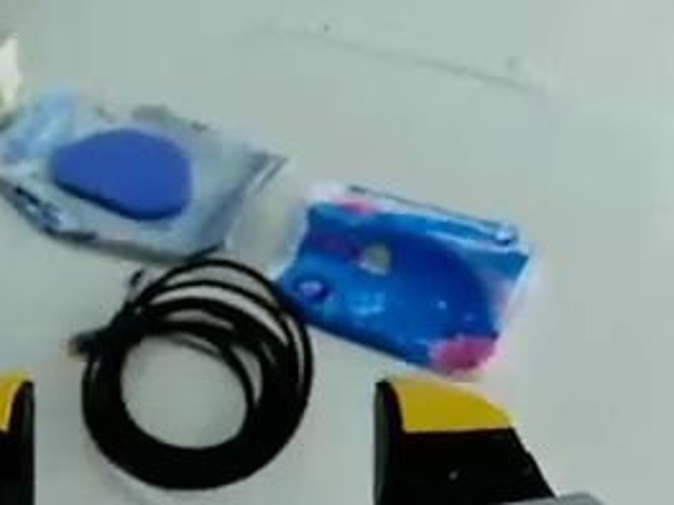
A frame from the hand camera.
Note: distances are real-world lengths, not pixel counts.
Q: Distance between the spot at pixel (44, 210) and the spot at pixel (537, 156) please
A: The segment joining the spot at pixel (44, 210) and the spot at pixel (537, 156) has a length of 36.2 centimeters.
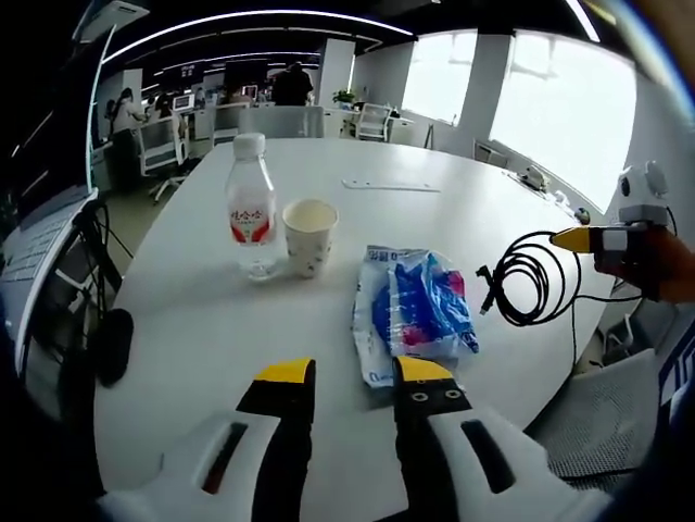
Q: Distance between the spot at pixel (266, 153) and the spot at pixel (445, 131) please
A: The segment joining the spot at pixel (266, 153) and the spot at pixel (445, 131) has a length of 316.8 centimeters.
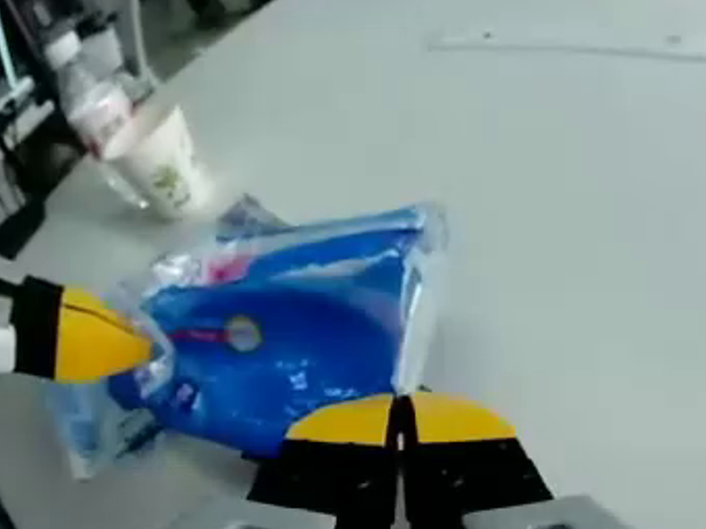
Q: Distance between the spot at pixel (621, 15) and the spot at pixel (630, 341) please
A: The segment joining the spot at pixel (621, 15) and the spot at pixel (630, 341) has a length of 38.0 centimeters.
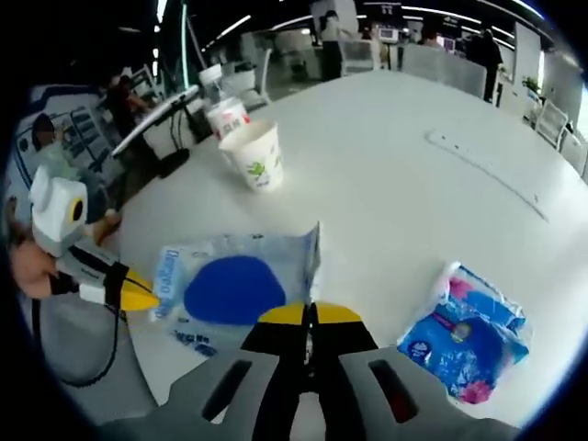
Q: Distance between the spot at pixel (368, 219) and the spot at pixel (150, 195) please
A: The segment joining the spot at pixel (368, 219) and the spot at pixel (150, 195) has a length of 45.5 centimeters.
